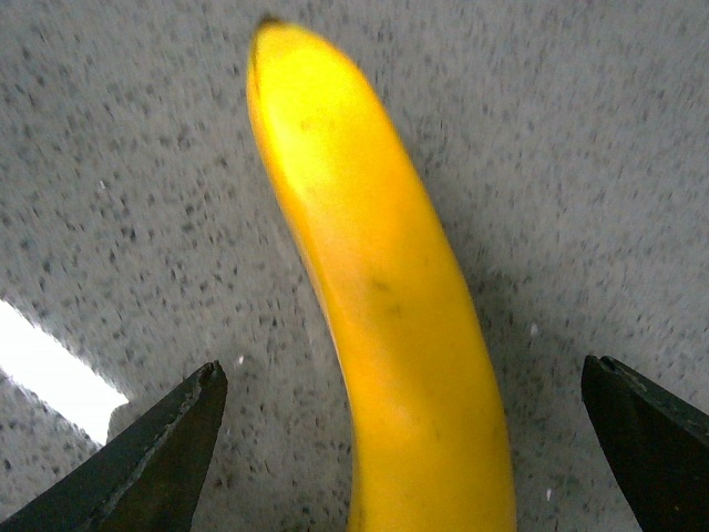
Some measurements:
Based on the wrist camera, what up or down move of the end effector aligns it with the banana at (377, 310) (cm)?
up by 2.0 cm

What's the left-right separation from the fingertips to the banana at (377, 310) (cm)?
left by 0.3 cm

